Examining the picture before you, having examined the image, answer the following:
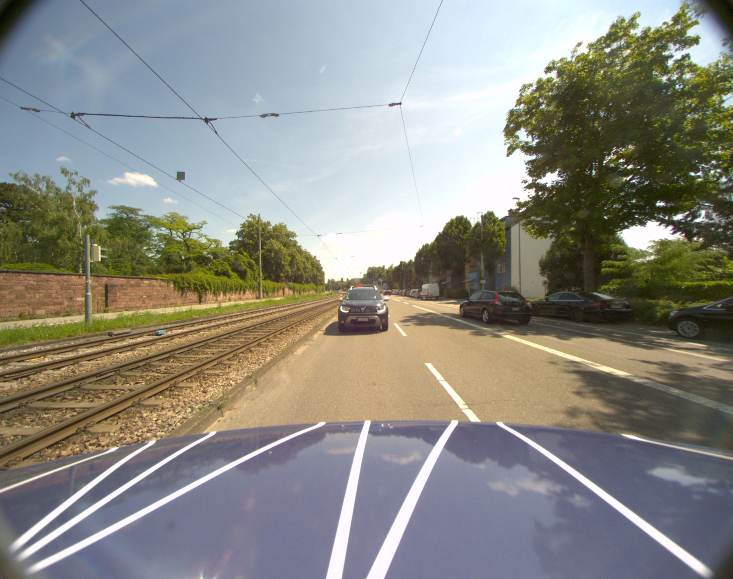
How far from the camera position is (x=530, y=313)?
8670 mm

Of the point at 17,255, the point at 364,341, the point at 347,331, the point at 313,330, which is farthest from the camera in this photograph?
the point at 17,255

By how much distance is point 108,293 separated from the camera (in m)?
14.3

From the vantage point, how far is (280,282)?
166ft

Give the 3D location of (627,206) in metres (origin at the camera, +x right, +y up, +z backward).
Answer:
(13.96, 4.60, -13.85)

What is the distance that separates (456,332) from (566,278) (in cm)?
1720

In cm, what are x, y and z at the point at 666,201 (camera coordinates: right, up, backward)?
(1423, 433, -1227)

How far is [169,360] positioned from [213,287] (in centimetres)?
1989

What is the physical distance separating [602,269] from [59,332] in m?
28.9

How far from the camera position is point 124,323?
998 centimetres

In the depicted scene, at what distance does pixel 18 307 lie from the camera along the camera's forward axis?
1068cm

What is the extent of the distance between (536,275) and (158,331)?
120ft

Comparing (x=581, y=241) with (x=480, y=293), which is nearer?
(x=581, y=241)

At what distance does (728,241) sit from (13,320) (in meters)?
47.9

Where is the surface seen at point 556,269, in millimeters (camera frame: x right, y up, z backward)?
(15425, 1843, -21062)

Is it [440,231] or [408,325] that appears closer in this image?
[408,325]

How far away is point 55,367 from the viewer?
586 cm

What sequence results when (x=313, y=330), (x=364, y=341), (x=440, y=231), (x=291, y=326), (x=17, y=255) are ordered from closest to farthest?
1. (x=364, y=341)
2. (x=313, y=330)
3. (x=291, y=326)
4. (x=17, y=255)
5. (x=440, y=231)

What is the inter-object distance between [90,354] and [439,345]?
31.1 ft

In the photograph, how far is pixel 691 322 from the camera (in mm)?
7947

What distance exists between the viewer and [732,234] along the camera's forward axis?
23.0 metres

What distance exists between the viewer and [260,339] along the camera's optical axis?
8.92m

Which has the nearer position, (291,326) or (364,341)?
(364,341)
